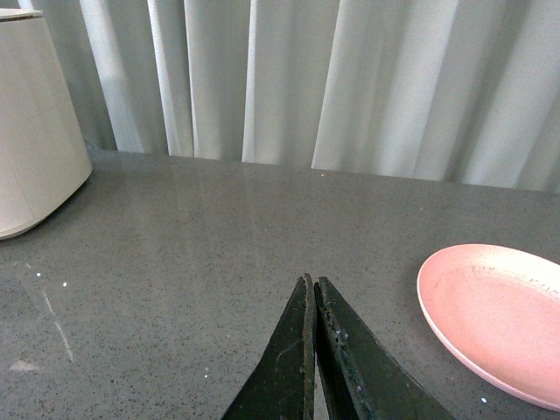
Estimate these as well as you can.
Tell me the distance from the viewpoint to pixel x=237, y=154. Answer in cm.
77.6 centimeters
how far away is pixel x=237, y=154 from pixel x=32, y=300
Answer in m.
0.477 meters
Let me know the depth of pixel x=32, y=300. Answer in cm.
41.6 centimeters
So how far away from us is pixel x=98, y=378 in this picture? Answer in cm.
32.8 centimeters
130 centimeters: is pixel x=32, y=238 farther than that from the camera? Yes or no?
no
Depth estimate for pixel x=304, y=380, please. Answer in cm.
6.2 centimeters
